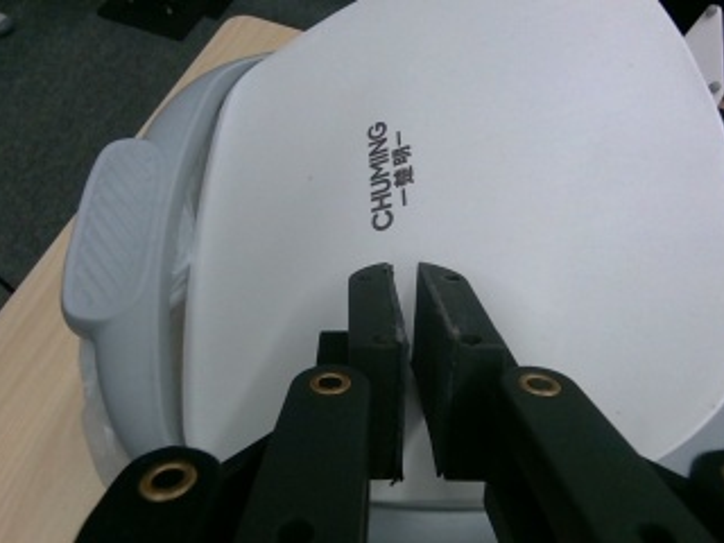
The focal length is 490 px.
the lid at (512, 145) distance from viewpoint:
13 centimeters.
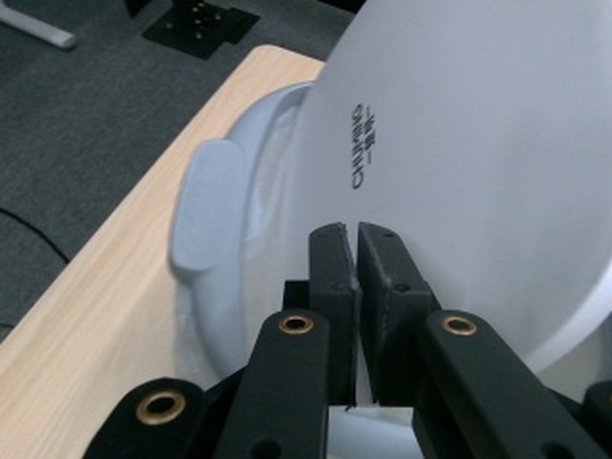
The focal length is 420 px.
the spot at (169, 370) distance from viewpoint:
38 centimeters.
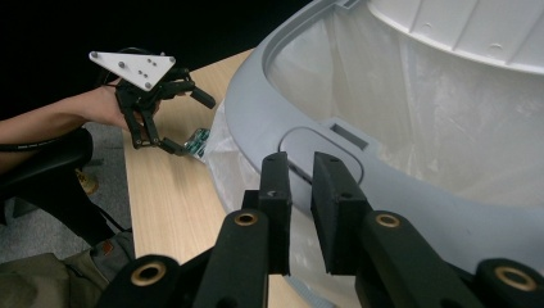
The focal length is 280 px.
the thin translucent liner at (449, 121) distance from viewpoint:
22 centimeters.
